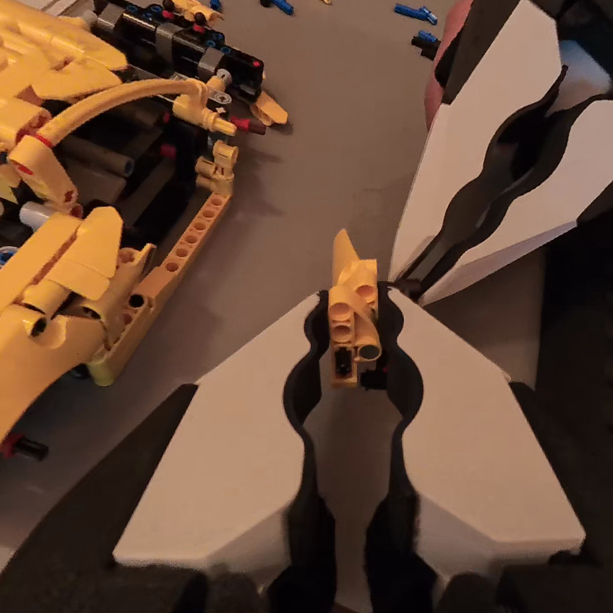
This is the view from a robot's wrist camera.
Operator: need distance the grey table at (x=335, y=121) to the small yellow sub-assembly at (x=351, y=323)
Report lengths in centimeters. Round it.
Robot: 18 centimeters
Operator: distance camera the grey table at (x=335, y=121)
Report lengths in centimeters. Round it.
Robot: 27 centimeters
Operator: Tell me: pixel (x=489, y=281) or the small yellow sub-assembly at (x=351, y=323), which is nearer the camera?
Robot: the small yellow sub-assembly at (x=351, y=323)
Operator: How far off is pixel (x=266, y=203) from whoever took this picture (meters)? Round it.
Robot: 0.23 meters
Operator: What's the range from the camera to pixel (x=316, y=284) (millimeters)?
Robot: 206 millimeters
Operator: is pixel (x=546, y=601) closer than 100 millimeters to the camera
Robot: yes
